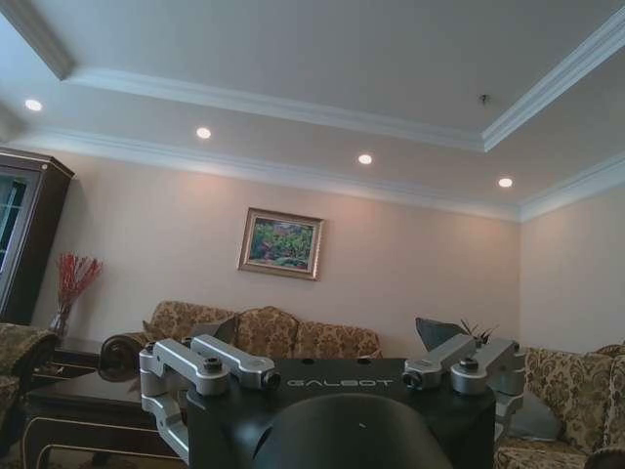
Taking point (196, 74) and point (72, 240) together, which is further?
point (72, 240)

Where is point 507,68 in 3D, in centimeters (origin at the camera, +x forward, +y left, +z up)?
(239.4, -126.1, 106.7)

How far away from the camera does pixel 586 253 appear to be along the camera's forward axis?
322.1 centimetres

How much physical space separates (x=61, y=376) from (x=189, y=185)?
2034 millimetres

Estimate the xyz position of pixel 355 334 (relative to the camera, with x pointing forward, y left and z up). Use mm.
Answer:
(3442, -434, -873)

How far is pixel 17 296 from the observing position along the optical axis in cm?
322.4

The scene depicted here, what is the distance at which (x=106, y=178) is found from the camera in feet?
12.538

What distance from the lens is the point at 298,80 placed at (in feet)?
9.182

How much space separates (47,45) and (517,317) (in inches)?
186.89

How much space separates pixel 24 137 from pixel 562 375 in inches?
196.52

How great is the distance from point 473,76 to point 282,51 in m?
1.271

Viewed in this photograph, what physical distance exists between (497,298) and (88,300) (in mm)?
4048

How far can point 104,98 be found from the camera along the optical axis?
313.2 centimetres

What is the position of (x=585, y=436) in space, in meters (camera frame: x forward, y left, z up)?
(1.983, -1.451, -1.038)

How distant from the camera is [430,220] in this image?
4091mm

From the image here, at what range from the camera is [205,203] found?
12.704 feet

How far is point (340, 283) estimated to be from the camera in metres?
3.837

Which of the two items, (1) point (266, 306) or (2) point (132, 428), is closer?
(2) point (132, 428)

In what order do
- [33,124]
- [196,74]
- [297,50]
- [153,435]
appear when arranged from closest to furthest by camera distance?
[153,435] → [297,50] → [196,74] → [33,124]

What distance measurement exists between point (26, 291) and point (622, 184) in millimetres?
5051

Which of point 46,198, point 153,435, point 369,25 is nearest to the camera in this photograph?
point 153,435

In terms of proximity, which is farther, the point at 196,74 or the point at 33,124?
the point at 33,124

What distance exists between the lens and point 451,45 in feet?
7.444
